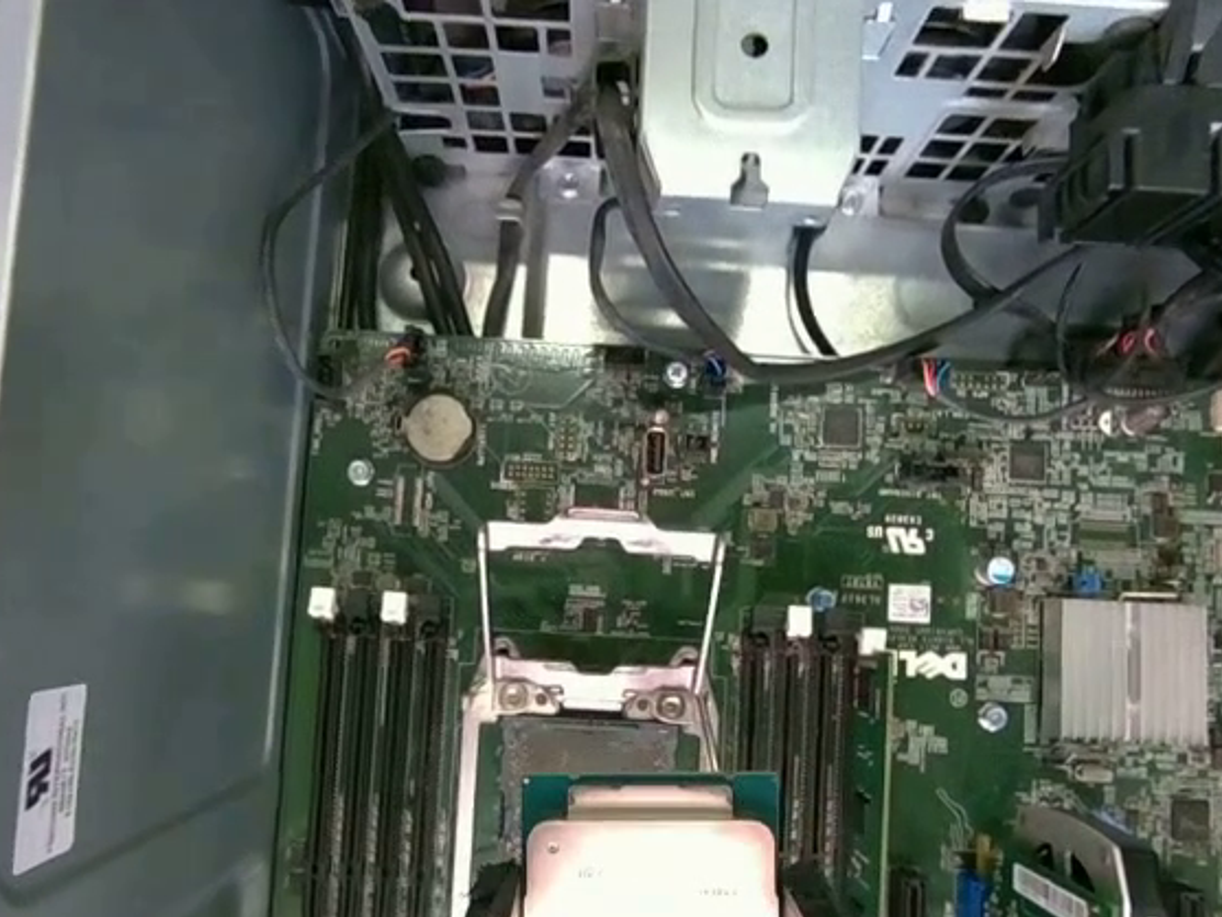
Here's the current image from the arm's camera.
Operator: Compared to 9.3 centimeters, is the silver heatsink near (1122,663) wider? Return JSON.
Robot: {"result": false}
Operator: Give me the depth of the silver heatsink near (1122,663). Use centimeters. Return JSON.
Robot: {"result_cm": 25.4}
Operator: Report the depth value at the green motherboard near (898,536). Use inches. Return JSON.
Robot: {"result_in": 10.4}
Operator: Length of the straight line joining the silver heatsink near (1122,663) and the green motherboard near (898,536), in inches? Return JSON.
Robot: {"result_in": 2.9}
